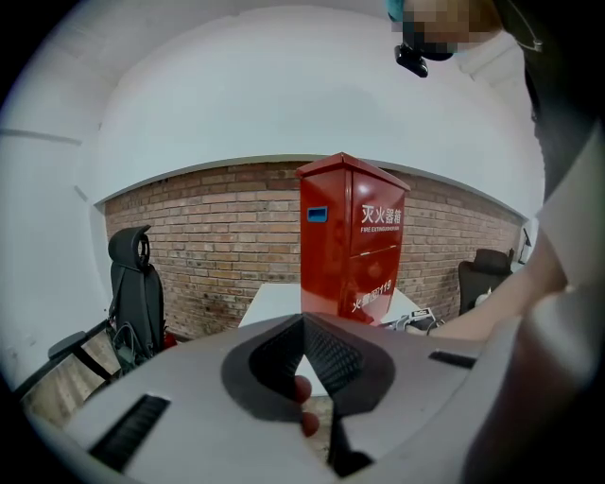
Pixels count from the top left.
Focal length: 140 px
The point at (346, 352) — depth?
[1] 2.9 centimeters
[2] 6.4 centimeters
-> 2
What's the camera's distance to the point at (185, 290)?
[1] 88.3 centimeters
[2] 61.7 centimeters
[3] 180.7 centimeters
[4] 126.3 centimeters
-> 1
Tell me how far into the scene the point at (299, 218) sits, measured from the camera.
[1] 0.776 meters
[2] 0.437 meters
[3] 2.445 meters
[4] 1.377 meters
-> 1
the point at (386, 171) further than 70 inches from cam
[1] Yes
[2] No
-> 2
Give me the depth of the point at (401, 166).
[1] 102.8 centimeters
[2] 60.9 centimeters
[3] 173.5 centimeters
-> 2
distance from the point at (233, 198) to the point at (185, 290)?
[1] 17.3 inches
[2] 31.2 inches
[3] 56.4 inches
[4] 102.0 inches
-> 2
